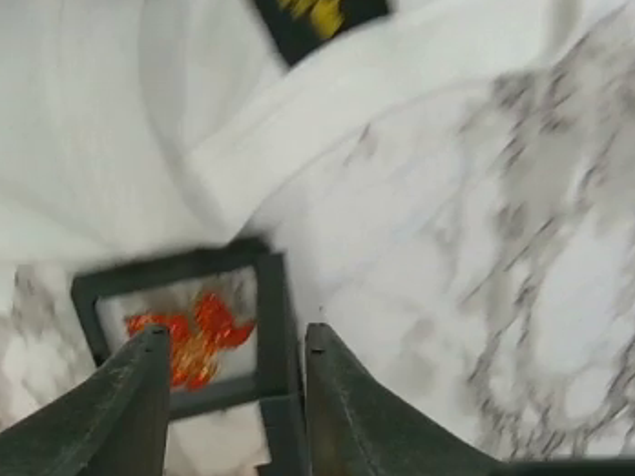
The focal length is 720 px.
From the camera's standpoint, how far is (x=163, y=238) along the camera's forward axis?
22.7cm

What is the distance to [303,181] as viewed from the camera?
0.246m

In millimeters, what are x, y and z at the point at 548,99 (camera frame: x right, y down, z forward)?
(80, -48, 255)

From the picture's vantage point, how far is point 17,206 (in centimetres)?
21.3

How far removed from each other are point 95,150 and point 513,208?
0.507ft

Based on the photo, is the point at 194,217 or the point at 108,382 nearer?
the point at 108,382

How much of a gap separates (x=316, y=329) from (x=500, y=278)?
0.165 metres

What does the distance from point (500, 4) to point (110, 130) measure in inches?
4.97

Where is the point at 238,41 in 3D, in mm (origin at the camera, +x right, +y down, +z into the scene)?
(-24, -58, 212)

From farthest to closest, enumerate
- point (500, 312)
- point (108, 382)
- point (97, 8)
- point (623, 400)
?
point (623, 400), point (500, 312), point (97, 8), point (108, 382)

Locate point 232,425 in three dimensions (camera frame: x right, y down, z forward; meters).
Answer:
(-0.035, 0.078, 0.295)

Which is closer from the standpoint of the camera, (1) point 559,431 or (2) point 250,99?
(2) point 250,99

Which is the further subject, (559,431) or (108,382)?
(559,431)

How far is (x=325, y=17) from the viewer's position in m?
0.217

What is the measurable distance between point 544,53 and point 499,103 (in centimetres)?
2.2

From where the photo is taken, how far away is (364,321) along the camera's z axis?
0.284 m

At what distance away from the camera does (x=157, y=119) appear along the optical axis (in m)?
0.216

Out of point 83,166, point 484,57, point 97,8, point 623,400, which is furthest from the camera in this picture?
point 623,400

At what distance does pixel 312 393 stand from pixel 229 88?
122 millimetres

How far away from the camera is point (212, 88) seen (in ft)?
0.715

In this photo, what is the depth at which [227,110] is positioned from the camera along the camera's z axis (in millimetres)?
223

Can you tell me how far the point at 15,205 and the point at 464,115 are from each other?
0.150 meters

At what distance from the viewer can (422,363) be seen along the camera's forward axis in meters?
0.303
